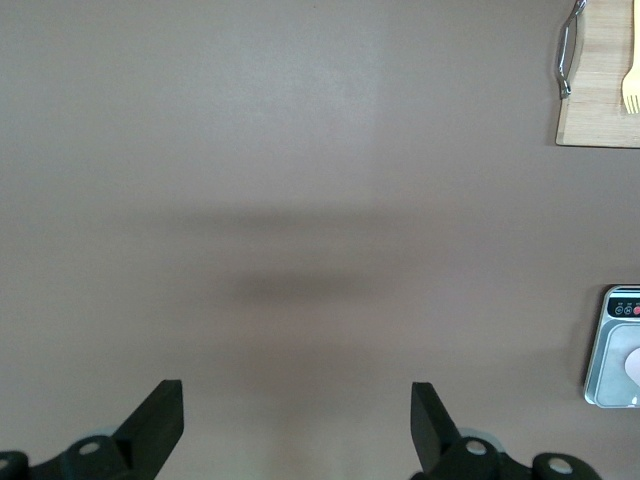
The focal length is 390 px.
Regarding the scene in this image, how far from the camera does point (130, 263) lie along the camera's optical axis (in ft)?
1.726

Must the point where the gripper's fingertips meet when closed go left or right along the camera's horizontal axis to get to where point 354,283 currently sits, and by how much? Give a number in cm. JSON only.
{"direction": "right", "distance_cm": 5.5}

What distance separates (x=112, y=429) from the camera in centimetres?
59.2

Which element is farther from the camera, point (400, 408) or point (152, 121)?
point (400, 408)

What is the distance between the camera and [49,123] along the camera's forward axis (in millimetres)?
473

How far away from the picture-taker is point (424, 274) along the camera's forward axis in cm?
55.7

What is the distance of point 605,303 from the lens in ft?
1.885

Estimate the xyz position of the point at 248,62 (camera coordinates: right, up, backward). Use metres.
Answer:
(-0.091, 0.221, -0.469)

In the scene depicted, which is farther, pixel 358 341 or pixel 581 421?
pixel 581 421

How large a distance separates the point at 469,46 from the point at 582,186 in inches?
9.90

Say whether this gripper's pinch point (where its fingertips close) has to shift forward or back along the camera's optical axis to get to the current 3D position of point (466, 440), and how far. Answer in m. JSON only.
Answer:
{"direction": "back", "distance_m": 0.056}

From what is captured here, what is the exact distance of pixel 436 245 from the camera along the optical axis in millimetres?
546

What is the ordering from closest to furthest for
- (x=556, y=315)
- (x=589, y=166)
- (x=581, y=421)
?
(x=589, y=166) → (x=556, y=315) → (x=581, y=421)

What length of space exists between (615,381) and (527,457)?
195mm

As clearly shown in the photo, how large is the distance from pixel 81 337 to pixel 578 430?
2.643ft

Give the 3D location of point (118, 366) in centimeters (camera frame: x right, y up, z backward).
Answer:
(-30.1, -18.0, -56.6)

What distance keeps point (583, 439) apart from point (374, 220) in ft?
1.766

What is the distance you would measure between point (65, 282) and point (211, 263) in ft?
0.662

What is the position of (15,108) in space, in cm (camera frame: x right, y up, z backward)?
(-37.3, 16.5, -46.6)

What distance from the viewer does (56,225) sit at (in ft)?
1.660

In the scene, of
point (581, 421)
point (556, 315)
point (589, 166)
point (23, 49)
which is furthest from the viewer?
point (581, 421)

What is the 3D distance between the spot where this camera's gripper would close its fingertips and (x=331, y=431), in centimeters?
51.5

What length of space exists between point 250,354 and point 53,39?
470 mm

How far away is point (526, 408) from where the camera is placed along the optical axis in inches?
24.87

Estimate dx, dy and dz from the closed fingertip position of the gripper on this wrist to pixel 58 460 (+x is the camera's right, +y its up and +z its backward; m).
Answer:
(-0.062, 0.004, 0.060)

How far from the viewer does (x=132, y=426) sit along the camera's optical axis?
0.380 feet

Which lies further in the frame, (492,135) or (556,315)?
(556,315)
